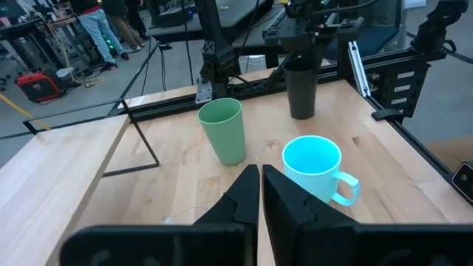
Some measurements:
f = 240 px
Q1. If the hand keeps moving straight where it points, how far until the fingertips are level with the black tumbler?
A: 70.7 centimeters
B: 41.1 centimeters
A1. B

Q2. remaining gripper advance to the mug at pixel (311, 151)?
A: 12.4 centimeters
B: 128.2 centimeters
C: 58.9 centimeters
D: 27.0 centimeters
A2. D

Q3. In which direction and by how much should the end effector translate sideways to align with the green cup?
A: left 4.0 centimeters
B: right 4.0 centimeters
A3. A

Q4. What advance is still needed to bring the fingertips level with the green cup?
A: 32.2 centimeters
B: 55.1 centimeters
C: 18.8 centimeters
A4. A

